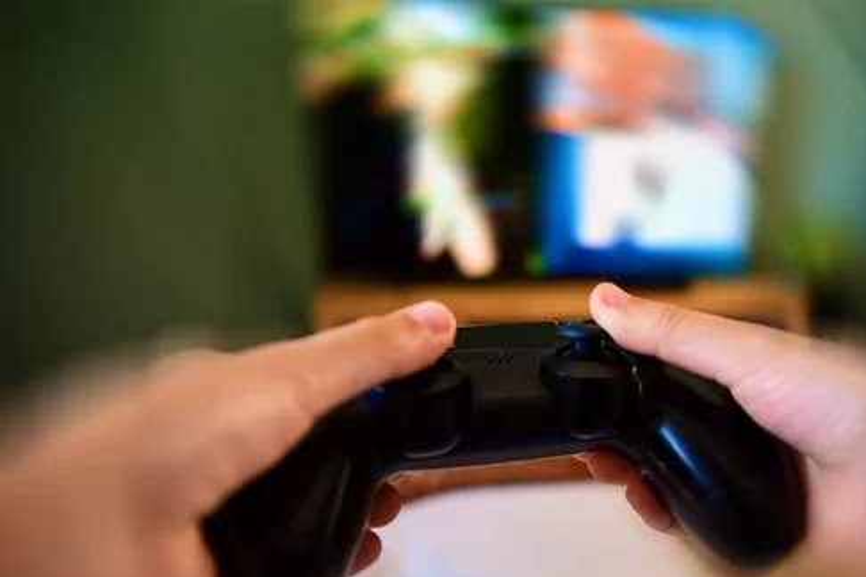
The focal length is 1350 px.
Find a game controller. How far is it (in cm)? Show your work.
Location: (492, 428)
Endpoints: (209, 519), (749, 417)
Apparent size = sqrt((749 - 209)^2 + (519 - 417)^2) = 550 px
Actual size: about 15.0 cm
Distance from the camera = focal length * actual size / apparent size = 1350 * 15.0 / 550 = 36.8 cm
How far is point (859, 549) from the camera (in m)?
0.39
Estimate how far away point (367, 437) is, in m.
0.35
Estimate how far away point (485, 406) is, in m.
0.36
